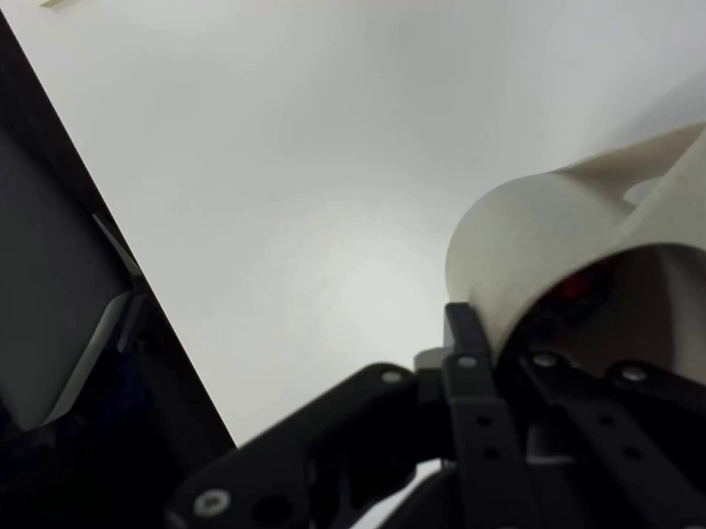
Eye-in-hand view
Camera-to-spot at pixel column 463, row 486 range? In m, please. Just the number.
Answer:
0.079
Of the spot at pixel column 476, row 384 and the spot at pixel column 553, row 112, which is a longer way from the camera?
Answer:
spot at pixel column 553, row 112
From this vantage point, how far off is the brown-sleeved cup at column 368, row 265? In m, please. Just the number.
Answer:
No brown-sleeved cup visible.
